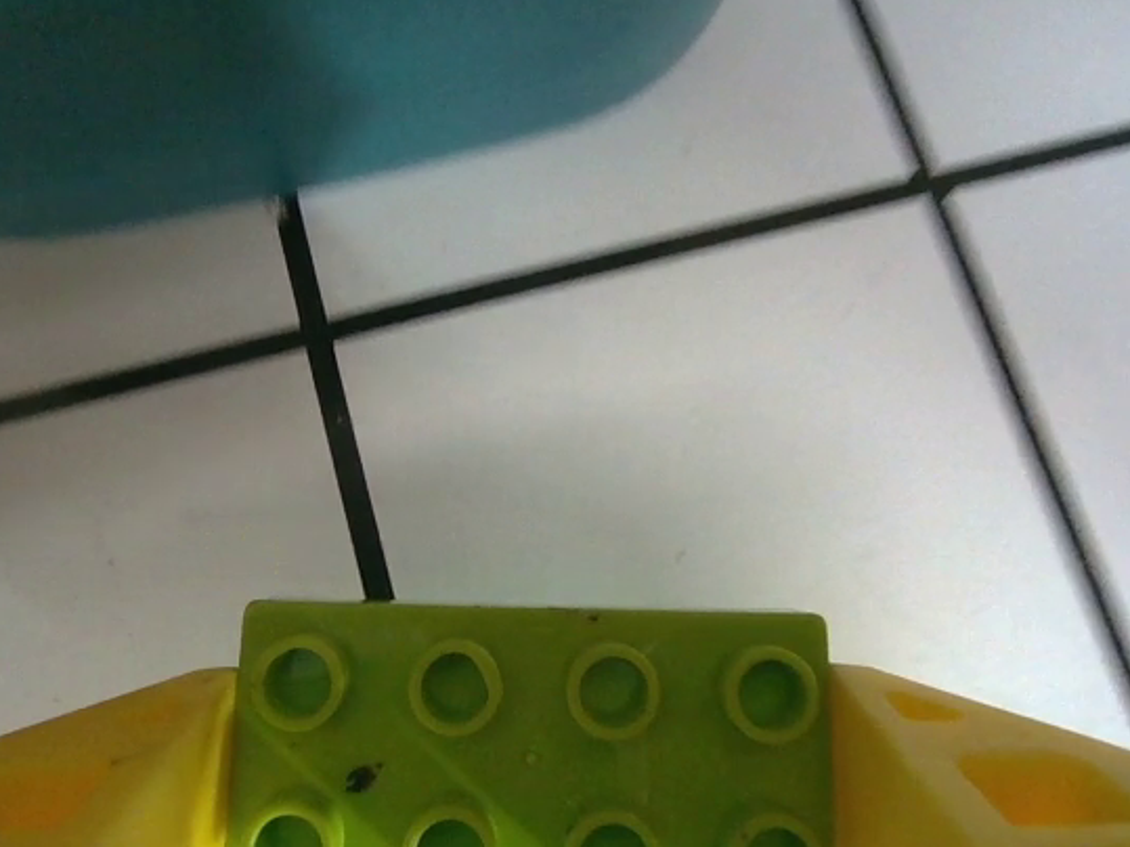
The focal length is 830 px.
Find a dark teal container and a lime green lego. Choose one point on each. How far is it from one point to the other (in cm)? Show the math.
Dark teal container: at (147, 66), depth: about 7.4 cm
Lime green lego: at (437, 753), depth: about 8.0 cm
Difference across the image: about 6.9 cm
Depth difference = 8.0 - 7.4 = 0.6 cm
Distance = sqrt(difference across the image^2 + depth difference^2) = sqrt(6.9^2 + 0.6^2) = 6.9 cm
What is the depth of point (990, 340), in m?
0.127
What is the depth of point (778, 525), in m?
0.119
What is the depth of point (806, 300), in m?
0.127
